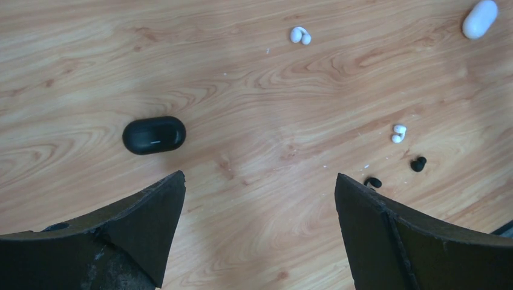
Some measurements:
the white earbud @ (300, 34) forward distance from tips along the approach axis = 24.7 cm.
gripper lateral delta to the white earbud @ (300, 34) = Right by 5.1 cm.
